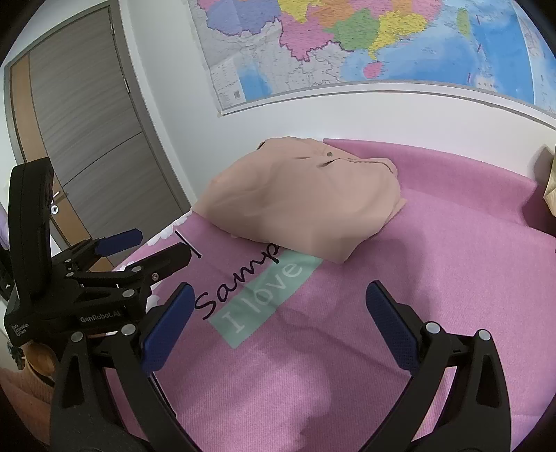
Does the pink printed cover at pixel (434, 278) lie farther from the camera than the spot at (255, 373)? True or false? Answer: True.
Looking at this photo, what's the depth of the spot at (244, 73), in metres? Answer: 0.411 m.
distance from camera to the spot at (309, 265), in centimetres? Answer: 23.3 cm.
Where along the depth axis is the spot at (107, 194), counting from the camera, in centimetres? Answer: 98.3 cm.
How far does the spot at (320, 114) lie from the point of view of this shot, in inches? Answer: 14.5 in.
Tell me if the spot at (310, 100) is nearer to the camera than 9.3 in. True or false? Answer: False.
